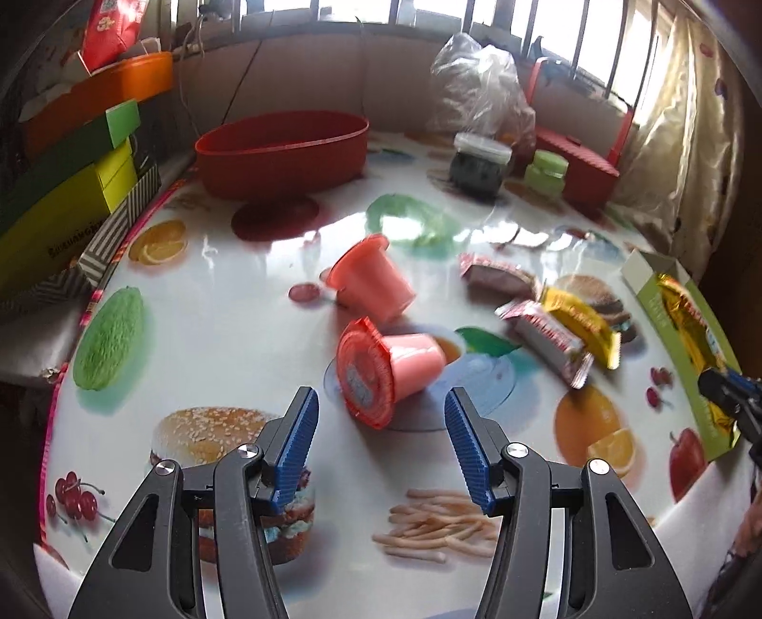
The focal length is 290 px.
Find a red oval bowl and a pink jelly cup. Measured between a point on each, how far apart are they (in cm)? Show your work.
Red oval bowl: pixel (268, 157), depth: about 22.3 cm
Pink jelly cup: pixel (369, 280), depth: about 16.3 cm
Difference in the image plane: about 15.7 cm
Depth difference = 22.3 - 16.3 = 6.0 cm
Distance = sqrt(difference in the image plane^2 + depth difference^2) = sqrt(15.7^2 + 6.0^2) = 16.8 cm
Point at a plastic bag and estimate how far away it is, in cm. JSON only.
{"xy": [480, 97], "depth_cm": 30.1}
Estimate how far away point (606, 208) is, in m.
0.389
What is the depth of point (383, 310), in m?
0.165
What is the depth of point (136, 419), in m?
0.118
